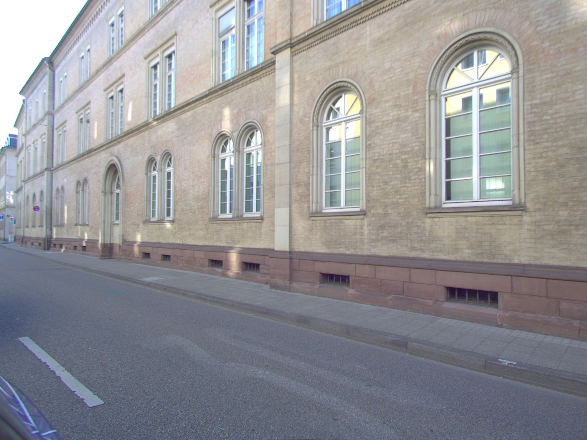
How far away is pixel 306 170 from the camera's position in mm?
8537

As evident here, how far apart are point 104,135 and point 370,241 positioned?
58.9ft

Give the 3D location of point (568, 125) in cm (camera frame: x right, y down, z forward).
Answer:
(381, -127, 491)

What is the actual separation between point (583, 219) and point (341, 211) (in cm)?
423

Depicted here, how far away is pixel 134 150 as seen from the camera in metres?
17.0

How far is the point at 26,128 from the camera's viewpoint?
35.0m

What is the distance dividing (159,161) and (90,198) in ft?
29.9

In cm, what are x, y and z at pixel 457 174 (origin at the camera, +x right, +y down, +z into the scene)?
(306, -82, 671)

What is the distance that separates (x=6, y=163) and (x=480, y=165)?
219 feet

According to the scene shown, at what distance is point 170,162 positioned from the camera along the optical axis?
14995 mm

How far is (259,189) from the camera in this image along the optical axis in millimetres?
11040

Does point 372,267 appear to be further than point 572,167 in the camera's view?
Yes

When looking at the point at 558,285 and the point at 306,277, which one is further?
the point at 306,277

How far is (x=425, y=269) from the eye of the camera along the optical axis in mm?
6300

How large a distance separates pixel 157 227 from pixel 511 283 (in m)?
13.1

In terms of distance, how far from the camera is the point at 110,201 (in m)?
20.0

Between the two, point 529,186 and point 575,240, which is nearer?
point 575,240

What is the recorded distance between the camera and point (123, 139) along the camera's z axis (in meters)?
17.8

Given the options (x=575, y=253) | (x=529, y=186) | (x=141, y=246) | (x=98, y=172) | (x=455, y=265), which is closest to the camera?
(x=575, y=253)

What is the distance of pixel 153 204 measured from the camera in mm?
16238

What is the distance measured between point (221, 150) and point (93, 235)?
1285 centimetres

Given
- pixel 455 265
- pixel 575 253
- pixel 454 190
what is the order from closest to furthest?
pixel 575 253 < pixel 455 265 < pixel 454 190

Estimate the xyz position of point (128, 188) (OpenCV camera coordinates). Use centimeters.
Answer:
(-764, -141, 1737)
